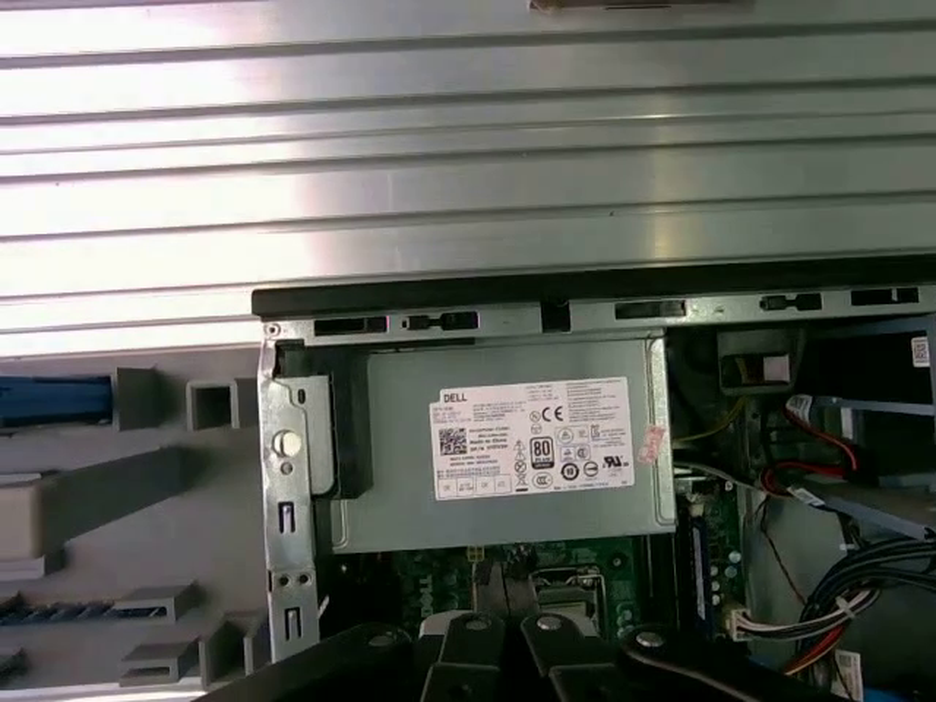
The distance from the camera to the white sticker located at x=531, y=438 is 8.8 inches.
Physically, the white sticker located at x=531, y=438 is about 3.0 inches in length.
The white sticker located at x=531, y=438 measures 1.7 inches across.
